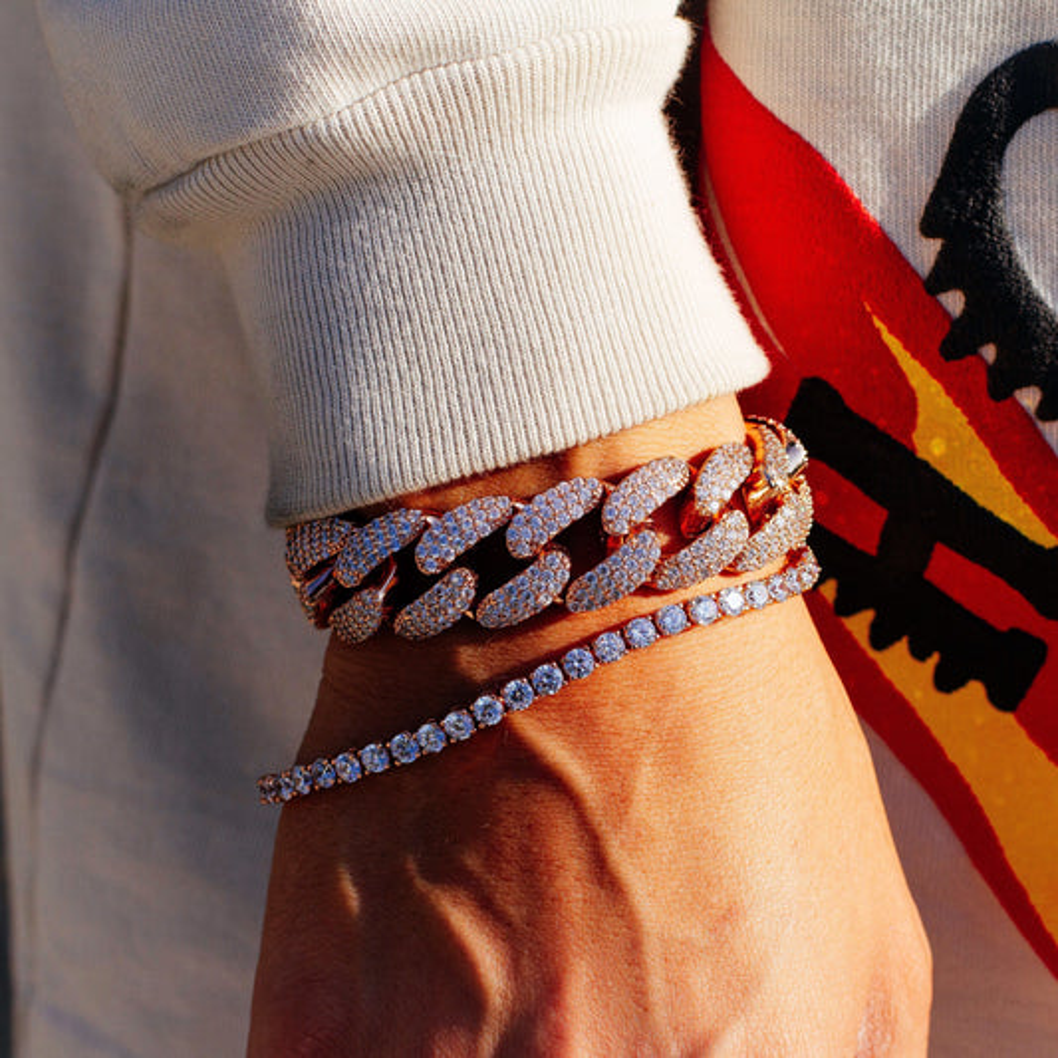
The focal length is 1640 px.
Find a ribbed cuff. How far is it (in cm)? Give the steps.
Position in the image: (469, 270)
Opposite edges: (249, 336), (683, 205)
Span in pixels = √((683 − 249)² + (336 − 205)²) = 453 px
Actual span ≈ 6.6 cm
Depth = focal length × actual span / span in pixels = 1640 × 6.6 / 453 = 23.9 cm
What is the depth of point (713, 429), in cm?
25.0
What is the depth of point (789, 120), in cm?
26.5
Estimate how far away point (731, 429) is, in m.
0.25
